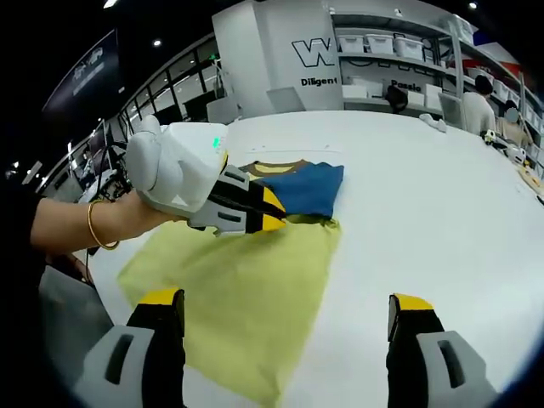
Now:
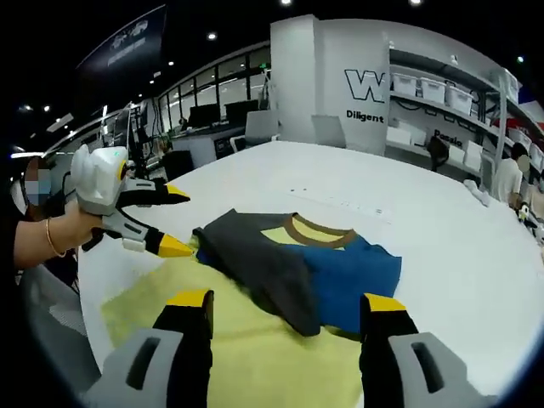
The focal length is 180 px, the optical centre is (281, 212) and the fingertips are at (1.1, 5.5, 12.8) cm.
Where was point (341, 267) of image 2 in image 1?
[294, 182]
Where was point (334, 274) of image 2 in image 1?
[289, 186]
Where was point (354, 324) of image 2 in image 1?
[308, 210]
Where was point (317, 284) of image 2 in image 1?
[278, 195]
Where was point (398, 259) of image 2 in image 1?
[340, 167]
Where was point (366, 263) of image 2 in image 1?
[314, 175]
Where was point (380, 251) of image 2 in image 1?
[324, 165]
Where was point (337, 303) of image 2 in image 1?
[293, 201]
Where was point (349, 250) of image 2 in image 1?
[300, 171]
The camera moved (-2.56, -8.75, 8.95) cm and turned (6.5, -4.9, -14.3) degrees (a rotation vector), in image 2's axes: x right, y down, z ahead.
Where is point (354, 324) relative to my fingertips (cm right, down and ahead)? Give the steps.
Match in image 1: (308, 210)
Lens distortion: too large to triangulate
Depth by eye ~ 16.0 cm
Right of the camera ~ 8.0 cm
Down from the camera ~ 12.4 cm
From the fingertips = (right, down, depth) - fingertips = (8.0, 12.4, 16.0) - (1.1, 5.5, 12.8) = (6.9, 6.9, 3.2) cm
Between the fingers? no
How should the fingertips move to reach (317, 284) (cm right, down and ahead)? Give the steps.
Match in image 1: (278, 195)
Lens distortion: too large to triangulate
Depth by eye ~ 22.1 cm
Right of the camera ~ 4.7 cm
Down from the camera ~ 9.4 cm
From the fingertips = (right, down, depth) - fingertips = (4.7, 9.4, 22.1) - (1.1, 5.5, 12.8) = (3.6, 3.9, 9.3) cm
Between the fingers? no
